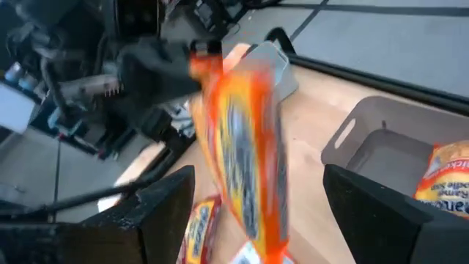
Q: With sorted(objs, key=lambda o: o.x), would the orange Maruchan packet at (443, 185) appear before or after a detection at the image's centre column?
A: after
Q: Gripper shoves the orange Maruchan packet at (443, 185) sideways, camera view: which way does it go, left or right?
A: right
